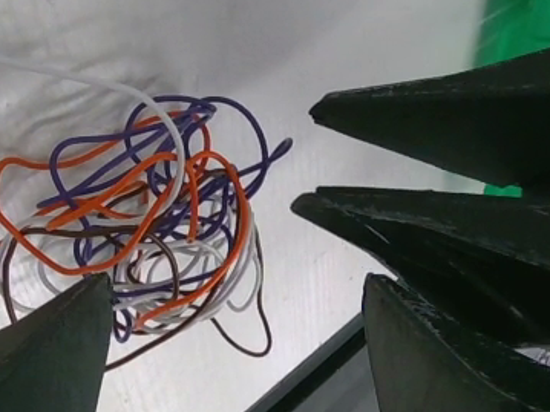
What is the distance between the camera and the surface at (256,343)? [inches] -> Around 12.3 in.
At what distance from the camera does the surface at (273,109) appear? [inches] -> About 9.4 in from the camera.
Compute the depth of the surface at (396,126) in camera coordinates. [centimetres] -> It's 18.7 cm away.
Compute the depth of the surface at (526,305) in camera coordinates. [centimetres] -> The depth is 16.9 cm.
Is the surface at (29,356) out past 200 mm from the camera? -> no
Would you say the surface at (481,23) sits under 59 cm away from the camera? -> yes
